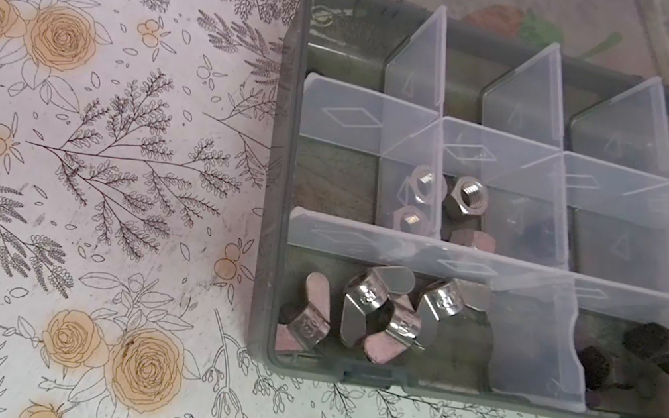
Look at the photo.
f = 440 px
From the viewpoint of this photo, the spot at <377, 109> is 0.25m away.
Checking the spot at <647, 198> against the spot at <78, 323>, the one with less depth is the spot at <78, 323>.
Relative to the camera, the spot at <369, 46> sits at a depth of 0.30m.
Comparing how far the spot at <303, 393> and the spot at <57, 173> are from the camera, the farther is the spot at <303, 393>.
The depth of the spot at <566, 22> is 0.40m.
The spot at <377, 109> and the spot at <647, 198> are 0.17m apart.
